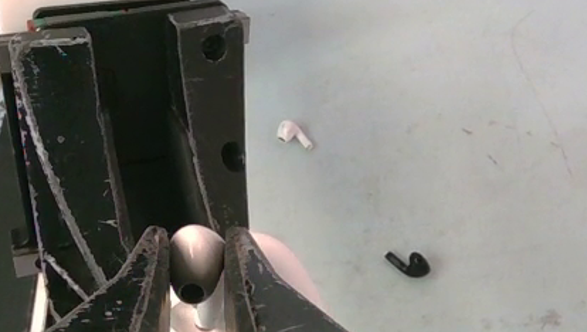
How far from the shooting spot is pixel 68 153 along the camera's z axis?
160 millimetres

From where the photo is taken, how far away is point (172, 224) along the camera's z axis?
206mm

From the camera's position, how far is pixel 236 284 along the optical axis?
0.348ft

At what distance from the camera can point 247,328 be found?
0.087 metres

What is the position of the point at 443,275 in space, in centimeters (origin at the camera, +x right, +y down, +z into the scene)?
(10.1, 7.6, 44.1)

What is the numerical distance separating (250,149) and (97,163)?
13.42 inches

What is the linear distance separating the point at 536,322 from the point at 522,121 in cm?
16.1

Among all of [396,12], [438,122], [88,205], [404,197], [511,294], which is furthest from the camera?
[396,12]

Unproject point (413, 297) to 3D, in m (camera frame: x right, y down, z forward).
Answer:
(0.080, 0.090, 0.434)

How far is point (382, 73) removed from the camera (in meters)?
0.539

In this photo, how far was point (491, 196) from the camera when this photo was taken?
472mm

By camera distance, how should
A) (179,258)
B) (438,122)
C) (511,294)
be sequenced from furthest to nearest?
(438,122) > (511,294) > (179,258)

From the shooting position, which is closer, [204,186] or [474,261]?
[204,186]

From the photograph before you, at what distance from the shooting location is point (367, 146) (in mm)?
500

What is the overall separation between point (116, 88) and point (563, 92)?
42.9 cm

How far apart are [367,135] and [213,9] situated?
1.104 ft

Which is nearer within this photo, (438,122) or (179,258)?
(179,258)

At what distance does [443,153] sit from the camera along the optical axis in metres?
0.493

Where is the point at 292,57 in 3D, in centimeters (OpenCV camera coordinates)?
(-0.2, -9.7, 55.4)

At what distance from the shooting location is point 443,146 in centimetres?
49.7

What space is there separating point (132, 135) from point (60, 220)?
0.115 ft

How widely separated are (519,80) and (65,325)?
500 millimetres

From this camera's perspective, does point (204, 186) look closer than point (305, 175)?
Yes
